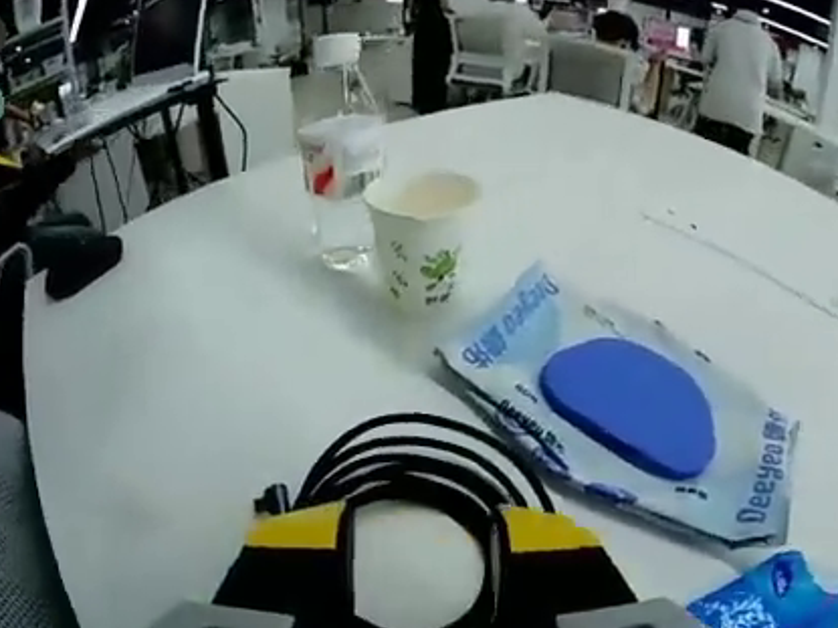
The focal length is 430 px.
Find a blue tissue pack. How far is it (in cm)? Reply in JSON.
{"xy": [711, 479], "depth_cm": 17.7}
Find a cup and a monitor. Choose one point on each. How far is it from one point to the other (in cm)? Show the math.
Cup: at (421, 233), depth: about 23.9 cm
Monitor: at (168, 5), depth: about 47.0 cm
Offset across the image: about 64.8 cm
Depth offset = 47.0 - 23.9 = 23.1 cm
Distance = sqrt(offset across the image^2 + depth offset^2) = sqrt(64.8^2 + 23.1^2) = 68.8 cm
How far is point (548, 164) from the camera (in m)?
0.527
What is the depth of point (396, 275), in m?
0.270
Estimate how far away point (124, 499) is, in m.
0.175
